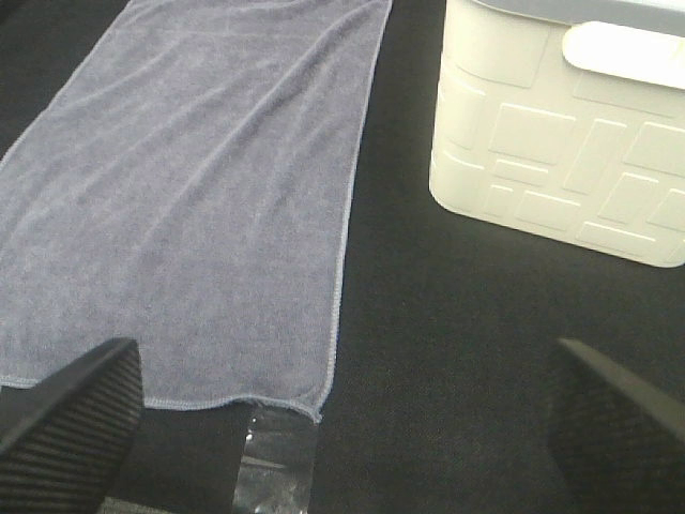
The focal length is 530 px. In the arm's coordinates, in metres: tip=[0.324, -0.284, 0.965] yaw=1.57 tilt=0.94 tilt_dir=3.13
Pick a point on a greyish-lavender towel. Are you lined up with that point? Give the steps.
Greyish-lavender towel: at (177, 190)
Where the gripper would land, going straight down: (325, 506)
Gap right in the picture ≈ -0.129 m
Gap up in the picture ≈ 0.245 m
Picture right, in the arm's axes = (cos(yaw), sin(yaw)) = (cos(1.57), sin(1.57)) = (0.001, 1.000)
Picture up, in the arm's axes = (-sin(yaw), cos(yaw)) = (-1.000, 0.001)
Move = gap right × picture right + gap up × picture up = -0.129 × (0.001, 1.000) + 0.245 × (-1.000, 0.001) = (-0.245, -0.129) m
New position = tip + move = (0.324, -0.284) + (-0.245, -0.129) = (0.079, -0.413) m
Length of the move = √((-0.245)² + (-0.129)²) = 0.277 m
Lined up (within 0.02 m)? 0.277 ≥ 0.02, so no
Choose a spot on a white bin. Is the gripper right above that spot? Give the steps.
White bin: at (552, 149)
Where the gripper would land, going straight down: (325, 506)
Gap right in the picture ≈ 0.147 m
Gap up in the picture ≈ 0.204 m
Picture right, in the arm's axes = (cos(yaw), sin(yaw)) = (cos(1.57), sin(1.57)) = (0.001, 1.000)
Picture up, in the arm's axes = (-sin(yaw), cos(yaw)) = (-1.000, 0.001)
Move = gap right × picture right + gap up × picture up = 0.147 × (0.001, 1.000) + 0.204 × (-1.000, 0.001) = (-0.204, 0.147) m
New position = tip + move = (0.324, -0.284) + (-0.204, 0.147) = (0.120, -0.137) m
Length of the move = √((-0.204)² + 0.147²) = 0.251 m
Lined up (within 0.02 m)? 0.251 ≥ 0.02, so no
